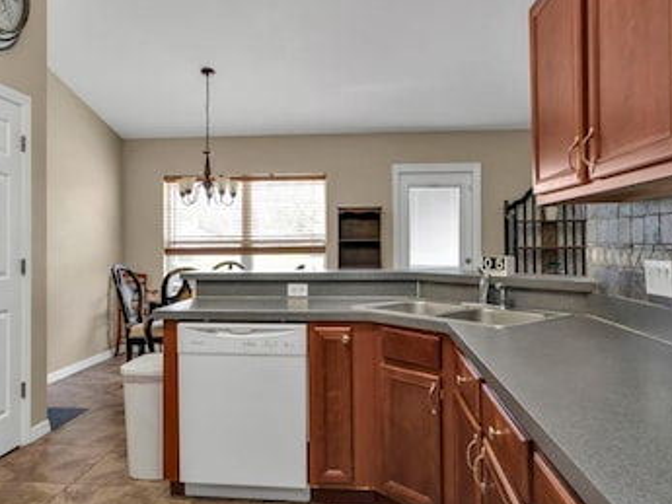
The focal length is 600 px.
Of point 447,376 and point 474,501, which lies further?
point 447,376

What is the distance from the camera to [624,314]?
2.13 metres

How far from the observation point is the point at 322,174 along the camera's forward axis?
690cm

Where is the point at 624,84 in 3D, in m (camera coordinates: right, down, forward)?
(0.67, -0.40, 1.46)

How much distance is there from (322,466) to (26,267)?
205 cm

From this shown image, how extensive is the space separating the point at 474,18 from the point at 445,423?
3240mm

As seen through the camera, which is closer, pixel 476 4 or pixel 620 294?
pixel 620 294

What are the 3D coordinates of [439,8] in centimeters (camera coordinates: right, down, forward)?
(72, -174, 429)

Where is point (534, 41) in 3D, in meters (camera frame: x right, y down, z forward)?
(0.69, -0.75, 2.16)

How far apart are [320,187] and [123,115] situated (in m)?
2.34

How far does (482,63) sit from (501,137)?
73.8 inches

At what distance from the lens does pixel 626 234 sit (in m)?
2.16

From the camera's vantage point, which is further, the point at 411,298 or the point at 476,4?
the point at 476,4

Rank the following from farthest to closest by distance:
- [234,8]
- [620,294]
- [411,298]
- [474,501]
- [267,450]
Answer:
[234,8], [411,298], [267,450], [620,294], [474,501]

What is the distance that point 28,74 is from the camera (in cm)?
337

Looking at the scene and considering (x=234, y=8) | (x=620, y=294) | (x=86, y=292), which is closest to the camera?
(x=620, y=294)

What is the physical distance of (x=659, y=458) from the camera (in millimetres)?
921

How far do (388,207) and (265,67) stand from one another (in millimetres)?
2420

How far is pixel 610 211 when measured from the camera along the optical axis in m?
2.31

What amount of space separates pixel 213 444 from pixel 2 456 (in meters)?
1.37

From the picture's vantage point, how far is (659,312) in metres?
1.88

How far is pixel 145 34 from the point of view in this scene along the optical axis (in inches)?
176

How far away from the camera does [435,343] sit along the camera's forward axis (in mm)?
2309
